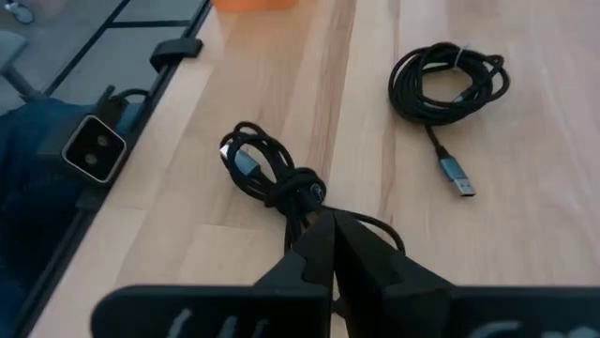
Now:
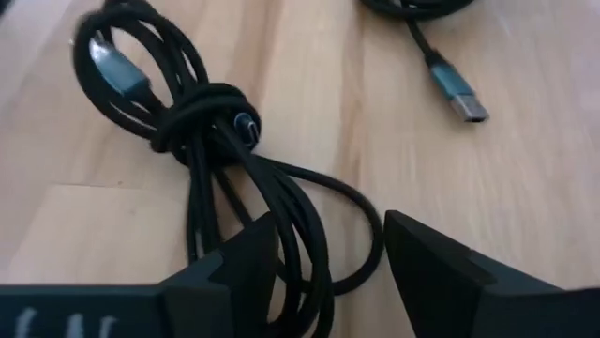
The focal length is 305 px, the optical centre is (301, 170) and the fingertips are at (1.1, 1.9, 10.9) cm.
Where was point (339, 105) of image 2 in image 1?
[380, 178]
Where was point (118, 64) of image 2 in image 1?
[244, 159]
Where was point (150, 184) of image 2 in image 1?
[261, 226]
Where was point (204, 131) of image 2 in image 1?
[295, 195]
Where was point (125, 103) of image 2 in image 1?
[248, 180]
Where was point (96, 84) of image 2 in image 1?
[234, 171]
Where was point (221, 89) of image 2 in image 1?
[303, 171]
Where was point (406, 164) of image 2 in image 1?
[422, 221]
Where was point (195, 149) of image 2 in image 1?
[290, 206]
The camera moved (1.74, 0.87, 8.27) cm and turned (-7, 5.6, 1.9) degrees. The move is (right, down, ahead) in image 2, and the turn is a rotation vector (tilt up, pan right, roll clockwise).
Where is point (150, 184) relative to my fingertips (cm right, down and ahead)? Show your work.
Match in image 1: (261, 226)
Lens distortion: small
With the camera's turn undone = (261, 226) rotated by (7, -5.6, -1.9) degrees = (232, 191)
Shift in x = 232 - 150 = 82 px
Pixels from centre = 232 - 301 = -69 px
Depth = (focal length * move right - pixels from centre * move ahead) / shift = (305 * 1.74 - (-69) * 8.27) / 82 = (530.7 - (-570.63)) / 82 = 1101.33 / 82 = 13.4 cm
Right of the camera = (x - centre x) * depth / focal length = (150 - 301) * 13.4 / 305 = -6.6 cm
Down from the camera = (y - centre y) * depth / focal length = (184 - 170) * 13.4 / 305 = 0.6 cm
Offset = (right, down, depth) - fingertips = (-6.6, 0.6, 13.4) - (1.1, 1.9, 10.9) = (-7.7, -1.3, 2.5) cm
Is that point where the fingertips would close? no
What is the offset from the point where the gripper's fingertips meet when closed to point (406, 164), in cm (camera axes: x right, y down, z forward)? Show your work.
Match in image 1: (422, 221)
Lens distortion: small, but there's too little parallax to triangulate reliably
Depth by eye ≈ 12.3 cm
Right of the camera = (x - centre x) * depth / focal length = (406 - 301) * 12.3 / 305 = 4.2 cm
Down from the camera = (y - centre y) * depth / focal length = (164 - 170) * 12.3 / 305 = -0.2 cm
Offset = (right, down, depth) - fingertips = (4.2, -0.2, 12.3) - (1.1, 1.9, 10.9) = (3.1, -2.1, 1.4) cm
Is that point where the fingertips would close? no
